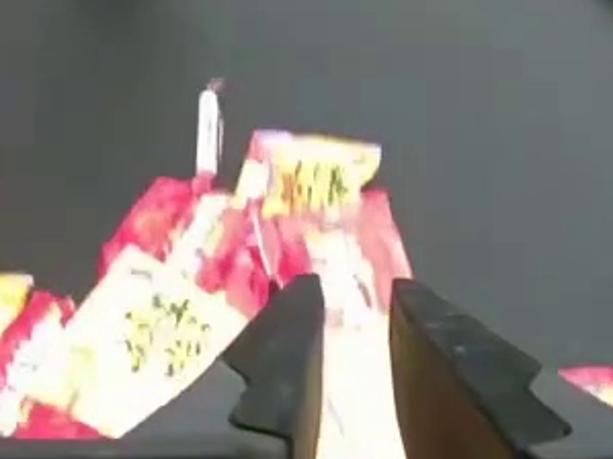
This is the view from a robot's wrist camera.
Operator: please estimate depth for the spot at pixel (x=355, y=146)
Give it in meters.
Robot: 0.375
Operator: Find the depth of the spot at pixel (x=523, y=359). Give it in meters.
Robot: 0.076
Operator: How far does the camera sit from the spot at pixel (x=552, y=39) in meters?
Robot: 0.450
